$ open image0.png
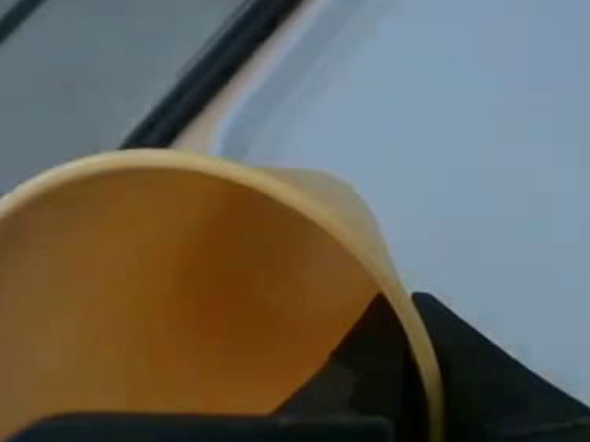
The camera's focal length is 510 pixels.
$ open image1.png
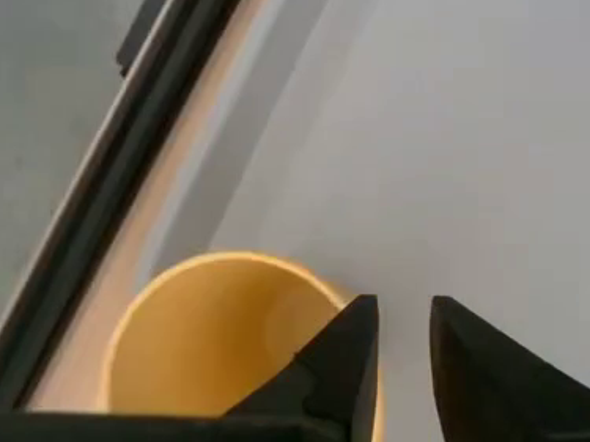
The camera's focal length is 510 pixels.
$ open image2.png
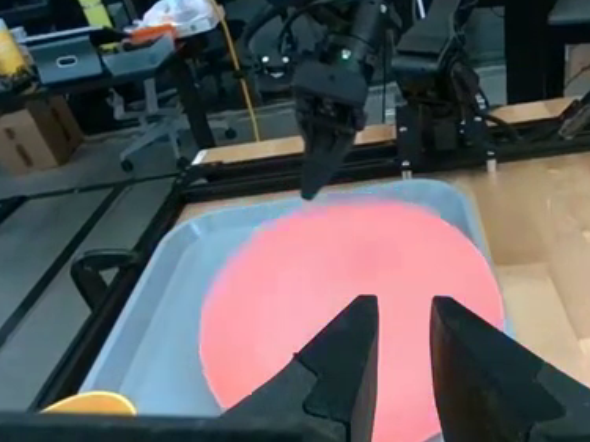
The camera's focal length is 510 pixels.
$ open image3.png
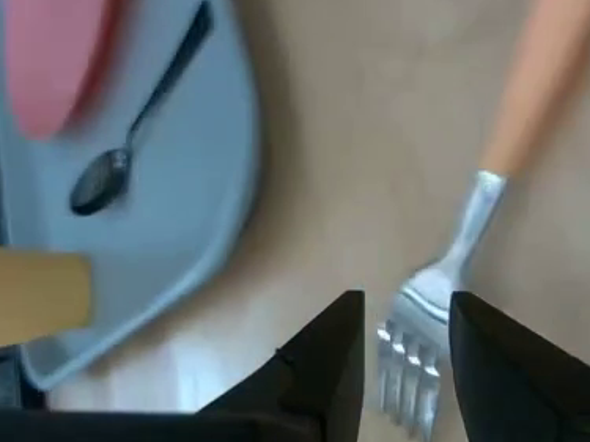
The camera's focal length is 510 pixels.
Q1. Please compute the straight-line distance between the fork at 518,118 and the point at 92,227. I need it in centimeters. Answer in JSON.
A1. {"answer_cm": 33.6}

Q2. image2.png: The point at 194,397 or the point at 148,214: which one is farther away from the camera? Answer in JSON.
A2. {"answer": "point at 148,214"}

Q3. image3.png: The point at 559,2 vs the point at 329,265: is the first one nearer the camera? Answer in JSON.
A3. {"answer": true}

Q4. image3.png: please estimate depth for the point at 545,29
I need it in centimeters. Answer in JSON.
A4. {"answer_cm": 12.4}

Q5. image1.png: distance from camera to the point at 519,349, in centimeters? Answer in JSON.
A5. {"answer_cm": 7.4}

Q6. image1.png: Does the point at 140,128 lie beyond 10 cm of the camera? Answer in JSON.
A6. {"answer": true}

